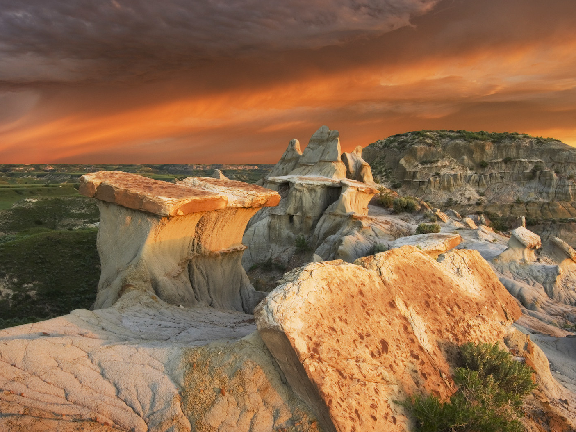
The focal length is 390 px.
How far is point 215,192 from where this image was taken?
12805mm

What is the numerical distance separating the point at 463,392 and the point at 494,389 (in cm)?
51

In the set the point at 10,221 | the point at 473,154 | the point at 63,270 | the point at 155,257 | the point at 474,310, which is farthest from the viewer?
the point at 473,154

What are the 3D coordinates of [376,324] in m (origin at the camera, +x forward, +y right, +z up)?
(5.94, 1.33, -1.65)

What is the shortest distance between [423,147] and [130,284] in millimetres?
54136

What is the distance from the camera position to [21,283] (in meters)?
20.8

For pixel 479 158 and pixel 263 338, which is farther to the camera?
pixel 479 158

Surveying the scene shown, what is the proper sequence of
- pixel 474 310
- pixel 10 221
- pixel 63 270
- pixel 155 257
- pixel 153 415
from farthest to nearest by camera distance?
pixel 10 221, pixel 63 270, pixel 155 257, pixel 474 310, pixel 153 415

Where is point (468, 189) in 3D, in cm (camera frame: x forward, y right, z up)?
(5522, 2472, 353)

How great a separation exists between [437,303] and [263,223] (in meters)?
19.7

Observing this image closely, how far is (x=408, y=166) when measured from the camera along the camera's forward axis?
57.8 m

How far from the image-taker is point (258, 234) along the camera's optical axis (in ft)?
86.1

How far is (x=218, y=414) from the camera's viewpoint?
4989 millimetres

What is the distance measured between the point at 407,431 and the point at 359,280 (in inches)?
87.4

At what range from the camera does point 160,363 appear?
18.8 feet

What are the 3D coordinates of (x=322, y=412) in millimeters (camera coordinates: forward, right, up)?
(4902, 428, -2501)

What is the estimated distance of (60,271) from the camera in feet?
75.4

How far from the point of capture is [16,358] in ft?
18.4

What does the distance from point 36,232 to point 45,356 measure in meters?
43.5

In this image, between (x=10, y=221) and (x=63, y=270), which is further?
(x=10, y=221)

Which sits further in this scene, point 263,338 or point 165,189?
point 165,189

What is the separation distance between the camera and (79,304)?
65.8 ft

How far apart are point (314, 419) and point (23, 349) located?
14.8ft
